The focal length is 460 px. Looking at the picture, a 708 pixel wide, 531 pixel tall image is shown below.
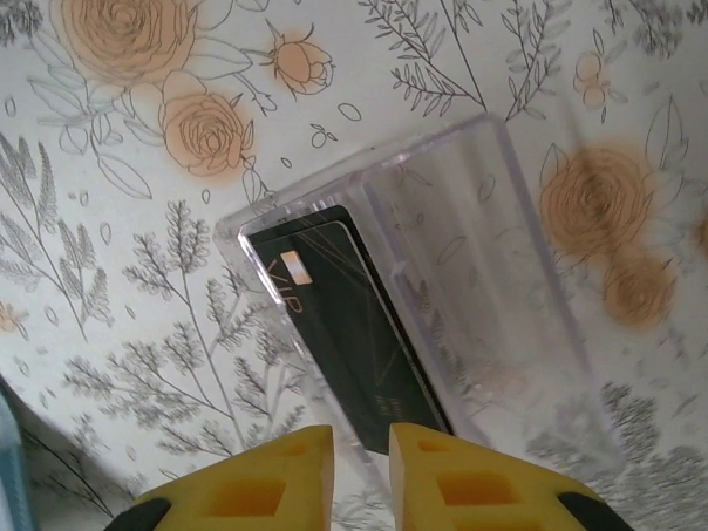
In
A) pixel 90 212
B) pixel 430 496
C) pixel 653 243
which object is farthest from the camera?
pixel 653 243

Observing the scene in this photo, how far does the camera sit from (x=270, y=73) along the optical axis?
150 millimetres

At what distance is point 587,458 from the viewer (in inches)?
7.78

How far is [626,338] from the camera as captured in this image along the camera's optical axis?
0.185 metres

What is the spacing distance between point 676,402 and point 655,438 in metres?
0.019

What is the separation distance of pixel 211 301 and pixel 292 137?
6.5cm

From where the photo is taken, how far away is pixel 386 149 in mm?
159

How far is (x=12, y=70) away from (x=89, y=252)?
6.1 centimetres

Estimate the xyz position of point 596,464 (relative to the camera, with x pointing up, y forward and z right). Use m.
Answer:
(-0.088, 0.199, 0.107)

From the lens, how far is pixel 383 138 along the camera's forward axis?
15.8 cm

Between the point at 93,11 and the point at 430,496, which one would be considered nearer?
the point at 430,496

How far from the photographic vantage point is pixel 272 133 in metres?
0.155

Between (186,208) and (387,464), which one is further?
(387,464)

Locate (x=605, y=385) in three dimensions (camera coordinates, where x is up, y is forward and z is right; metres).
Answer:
(-0.050, 0.189, 0.106)

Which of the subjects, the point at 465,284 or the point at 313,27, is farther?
the point at 465,284

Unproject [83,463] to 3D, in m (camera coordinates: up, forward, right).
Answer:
(-0.077, 0.177, -0.106)

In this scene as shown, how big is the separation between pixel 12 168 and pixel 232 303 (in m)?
0.084

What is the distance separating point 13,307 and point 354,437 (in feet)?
0.442

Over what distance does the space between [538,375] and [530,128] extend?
9.8 centimetres

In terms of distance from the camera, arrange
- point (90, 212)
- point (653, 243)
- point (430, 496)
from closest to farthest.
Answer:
point (430, 496) → point (90, 212) → point (653, 243)

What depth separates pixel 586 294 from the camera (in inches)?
7.04

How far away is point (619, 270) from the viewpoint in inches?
6.99

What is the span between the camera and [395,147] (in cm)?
15.9
